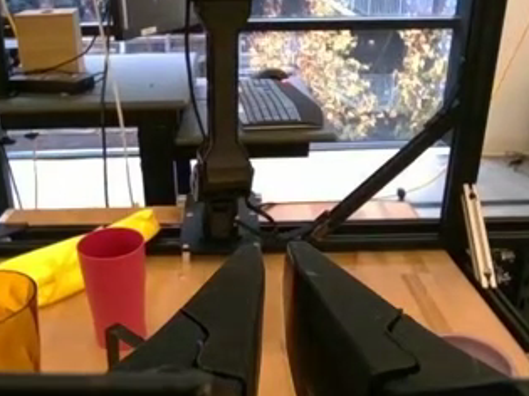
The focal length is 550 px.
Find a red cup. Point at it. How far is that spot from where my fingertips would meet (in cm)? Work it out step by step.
Where the fingertips would meet: at (274, 268), depth ≈ 11.0 cm
Red cup: at (113, 281), depth ≈ 60.3 cm
Forward = object depth - fingertip depth = 60.3 - 11.0 = 49.3 cm
Right of the fingertips ≈ -13.3 cm
Down from the fingertips ≈ 10.0 cm
Straight-line distance = sqrt(forward^2 + right^2 + down^2) = sqrt(49.3^2 + (-13.3)^2 + 10.0^2) = 52.0 cm
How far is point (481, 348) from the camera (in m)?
0.630
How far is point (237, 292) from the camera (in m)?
0.079
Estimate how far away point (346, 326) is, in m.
0.069
